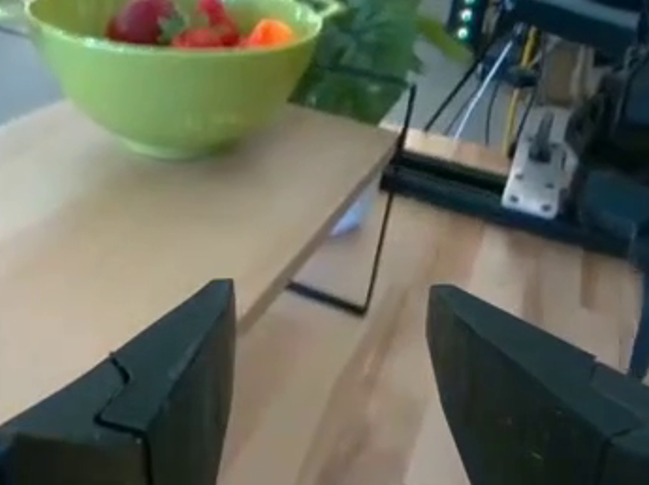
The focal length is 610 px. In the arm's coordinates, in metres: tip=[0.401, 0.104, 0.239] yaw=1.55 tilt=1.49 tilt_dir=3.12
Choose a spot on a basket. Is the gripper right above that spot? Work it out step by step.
Basket: at (179, 55)
Where the gripper would land: below the picture
Error right in the picture ≈ -0.054 m
Error up in the picture ≈ 0.164 m
Picture right, in the arm's axes = (cos(yaw), sin(yaw)) = (cos(1.55), sin(1.55)) = (0.021, 1.000)
Picture up, in the arm's axes = (-sin(yaw), cos(yaw)) = (-1.000, 0.021)
Move = error right × picture right + error up × picture up = -0.054 × (0.021, 1.000) + 0.164 × (-1.000, 0.021) = (-0.165, -0.051) m
New position = tip + move = (0.401, 0.104) + (-0.165, -0.051) = (0.236, 0.053) m
Distance to move = √((-0.165)² + (-0.051)²) = 0.173 m
Lined up (within 0.02 m)? 0.173 ≥ 0.02, so no
